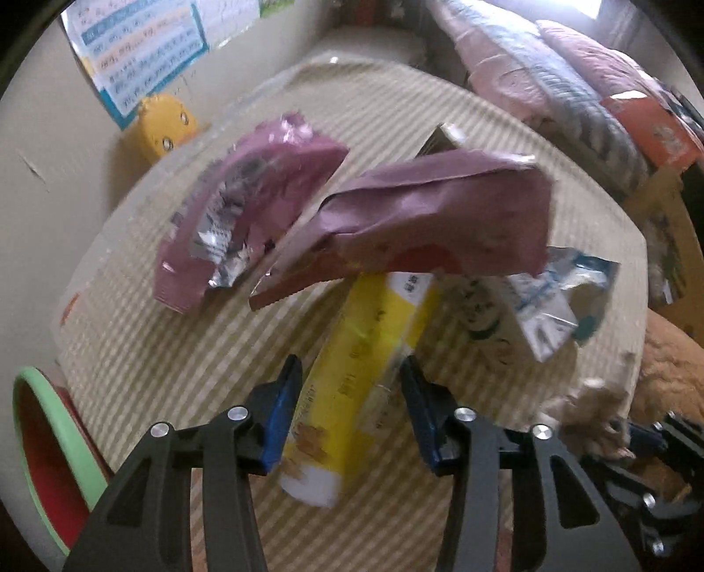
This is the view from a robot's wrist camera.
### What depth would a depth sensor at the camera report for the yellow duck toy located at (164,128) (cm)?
38.1 cm

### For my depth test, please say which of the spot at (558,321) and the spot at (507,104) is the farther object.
the spot at (507,104)

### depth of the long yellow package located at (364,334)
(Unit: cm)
10.7 cm

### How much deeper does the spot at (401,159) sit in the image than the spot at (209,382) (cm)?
5.5 cm

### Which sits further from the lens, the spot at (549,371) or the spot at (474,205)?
the spot at (549,371)

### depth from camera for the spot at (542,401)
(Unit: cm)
14.2 cm

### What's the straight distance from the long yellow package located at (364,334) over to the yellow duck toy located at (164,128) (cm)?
60.7 cm

